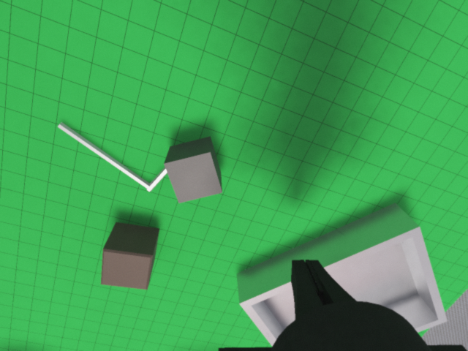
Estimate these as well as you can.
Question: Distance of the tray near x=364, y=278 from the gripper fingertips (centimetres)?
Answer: approx. 10.7 cm

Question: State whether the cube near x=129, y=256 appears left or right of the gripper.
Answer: left

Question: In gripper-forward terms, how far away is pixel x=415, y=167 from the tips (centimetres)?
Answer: approx. 4.7 cm

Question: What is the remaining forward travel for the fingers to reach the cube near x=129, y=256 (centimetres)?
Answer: approx. 1.4 cm

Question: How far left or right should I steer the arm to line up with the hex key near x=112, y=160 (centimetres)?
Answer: left: 12.0 cm

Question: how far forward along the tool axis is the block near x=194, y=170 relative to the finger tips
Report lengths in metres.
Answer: approx. 0.008 m

